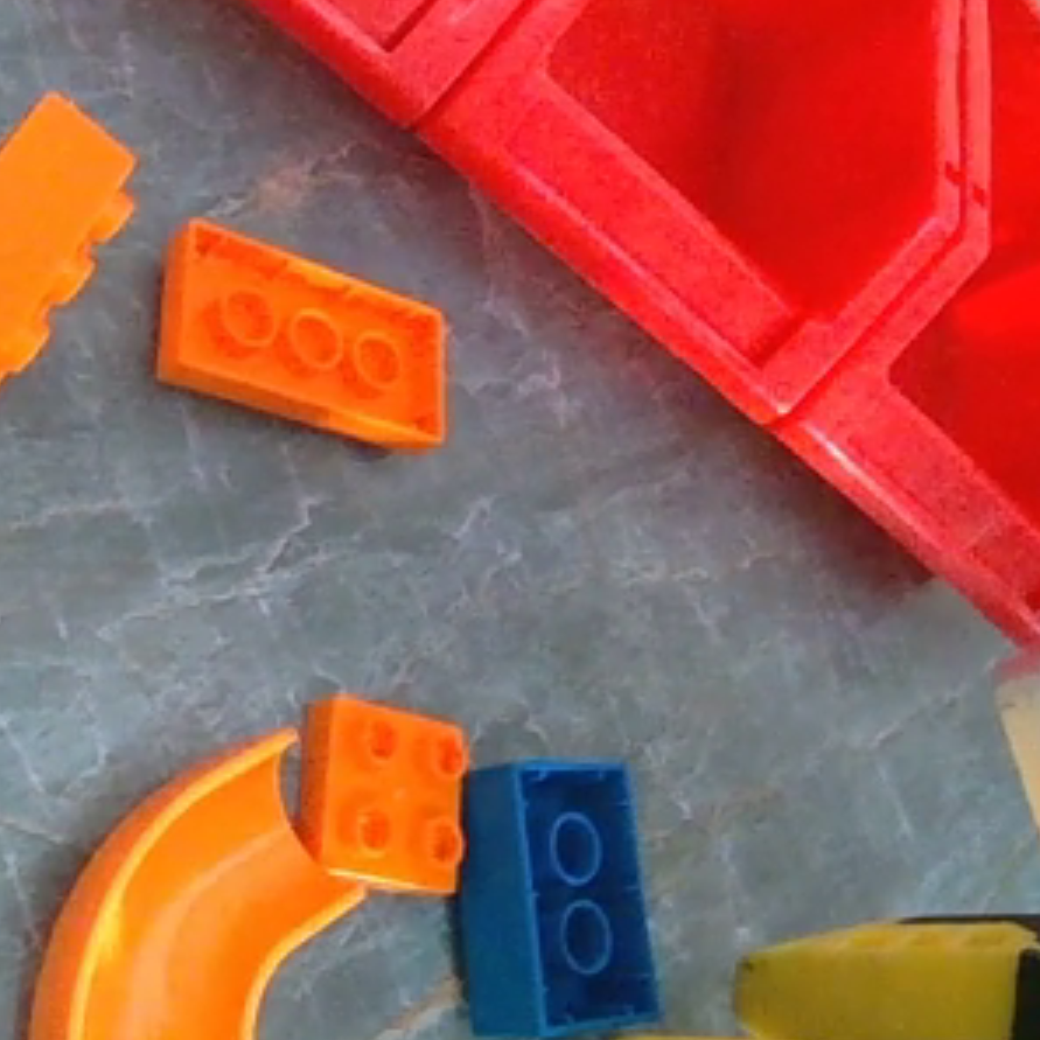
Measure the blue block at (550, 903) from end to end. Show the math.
Real size ≈ 4.8 cm
Edge pixels: (533, 761), (567, 1032)
Apparent size = √((567 − 533)² + (1032 − 761)²) = 273 px
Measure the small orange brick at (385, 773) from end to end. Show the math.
Real size ≈ 3.2 cm
Edge pixels: (377, 885), (391, 707)
Apparent size = √((391 − 377)² + (885 − 707)²) = 179 px
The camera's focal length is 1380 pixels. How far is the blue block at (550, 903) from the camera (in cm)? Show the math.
Depth = focal length × real size / apparent size = 1380 × 4.8 / 273 = 24.3 cm
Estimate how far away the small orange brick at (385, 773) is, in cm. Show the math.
Depth = focal length × real size / apparent size = 1380 × 3.2 / 179 = 24.7 cm
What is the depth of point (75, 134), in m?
0.24
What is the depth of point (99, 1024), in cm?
20.2
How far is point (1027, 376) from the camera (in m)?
0.44
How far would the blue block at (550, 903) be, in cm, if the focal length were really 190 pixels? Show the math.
Depth = focal length × real size / apparent size = 190 × 4.8 / 273 = 3.3 cm
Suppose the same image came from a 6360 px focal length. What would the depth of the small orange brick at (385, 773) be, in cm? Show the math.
Depth = focal length × real size / apparent size = 6360 × 3.2 / 179 = 113.7 cm
